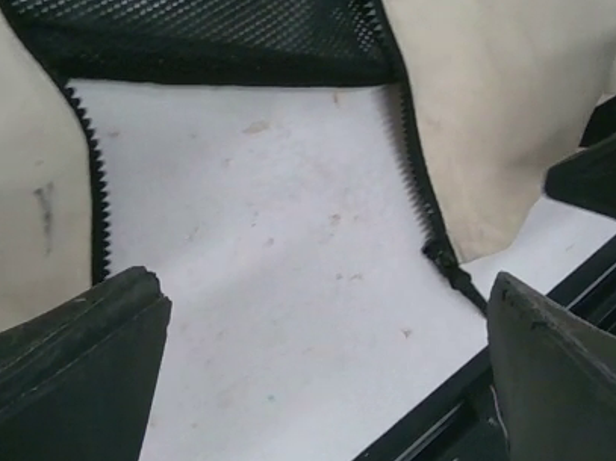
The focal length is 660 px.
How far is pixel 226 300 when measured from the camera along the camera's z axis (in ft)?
0.84

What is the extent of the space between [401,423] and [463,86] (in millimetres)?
164

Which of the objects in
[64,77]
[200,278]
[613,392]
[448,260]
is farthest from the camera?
[448,260]

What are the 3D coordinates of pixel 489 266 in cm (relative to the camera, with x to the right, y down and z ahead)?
(9.8, 1.9, 34.8)

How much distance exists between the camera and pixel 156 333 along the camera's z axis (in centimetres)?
14.4

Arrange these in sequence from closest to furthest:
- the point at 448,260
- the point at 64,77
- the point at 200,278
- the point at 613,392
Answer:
the point at 613,392 < the point at 64,77 < the point at 200,278 < the point at 448,260

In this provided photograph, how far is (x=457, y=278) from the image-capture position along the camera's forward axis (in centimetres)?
32.4

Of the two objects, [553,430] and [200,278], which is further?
[200,278]

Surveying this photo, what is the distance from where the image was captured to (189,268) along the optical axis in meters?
0.25

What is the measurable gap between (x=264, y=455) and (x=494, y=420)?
14.8 centimetres

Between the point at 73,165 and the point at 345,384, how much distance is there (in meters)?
0.15

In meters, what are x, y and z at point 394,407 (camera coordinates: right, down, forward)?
(0.042, 0.085, 0.316)

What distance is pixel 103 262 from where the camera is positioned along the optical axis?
229 mm

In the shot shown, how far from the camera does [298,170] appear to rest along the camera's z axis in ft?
0.89

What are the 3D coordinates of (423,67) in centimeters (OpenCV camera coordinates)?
(5.0, -7.1, 28.0)

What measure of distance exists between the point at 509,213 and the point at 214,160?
0.16 m

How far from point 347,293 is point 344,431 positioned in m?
0.06

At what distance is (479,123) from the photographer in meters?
0.30

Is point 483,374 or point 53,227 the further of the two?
point 483,374

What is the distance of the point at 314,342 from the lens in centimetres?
28.4

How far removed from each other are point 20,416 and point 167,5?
16.3 centimetres

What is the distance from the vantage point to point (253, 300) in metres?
0.27
